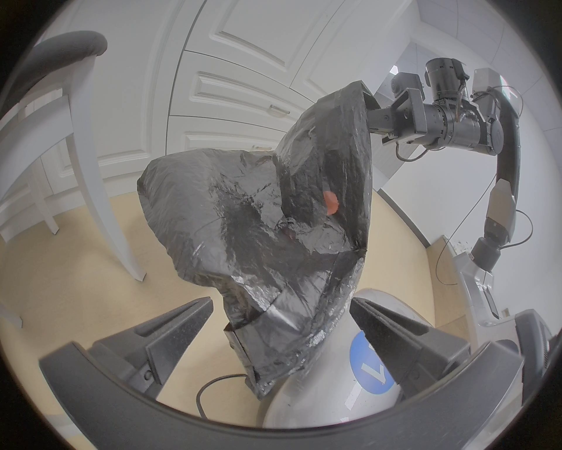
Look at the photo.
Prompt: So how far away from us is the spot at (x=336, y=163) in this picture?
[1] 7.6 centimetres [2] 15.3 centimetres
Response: 2

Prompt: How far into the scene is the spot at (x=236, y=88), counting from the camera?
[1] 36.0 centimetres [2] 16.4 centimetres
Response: 1

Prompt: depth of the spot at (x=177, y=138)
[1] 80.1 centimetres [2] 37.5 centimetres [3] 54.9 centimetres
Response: 2

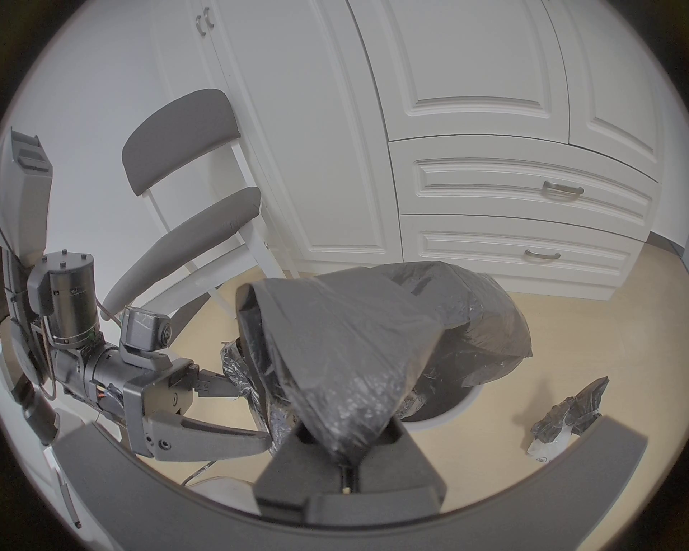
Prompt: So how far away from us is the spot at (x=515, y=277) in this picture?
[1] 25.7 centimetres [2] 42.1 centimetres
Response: 2

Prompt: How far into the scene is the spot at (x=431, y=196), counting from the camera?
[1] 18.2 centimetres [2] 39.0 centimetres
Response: 2

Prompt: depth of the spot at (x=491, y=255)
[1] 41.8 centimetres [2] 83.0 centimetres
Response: 1

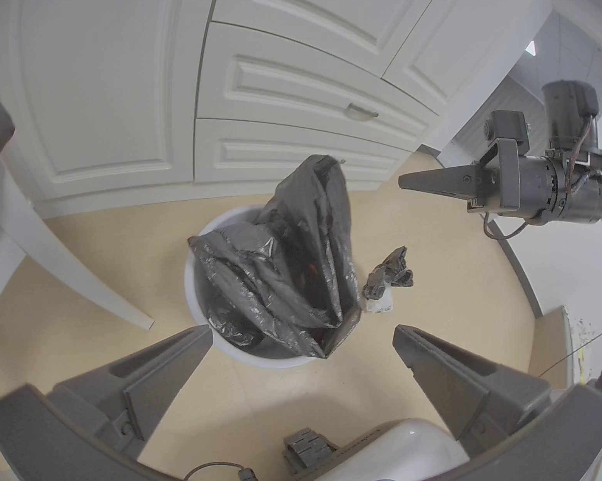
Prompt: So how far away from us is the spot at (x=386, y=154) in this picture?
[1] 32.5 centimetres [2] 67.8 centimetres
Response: 2

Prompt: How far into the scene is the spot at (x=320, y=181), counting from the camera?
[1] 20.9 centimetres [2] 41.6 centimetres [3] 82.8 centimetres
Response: 1

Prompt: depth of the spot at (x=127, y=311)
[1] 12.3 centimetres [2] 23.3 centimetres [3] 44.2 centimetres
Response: 2

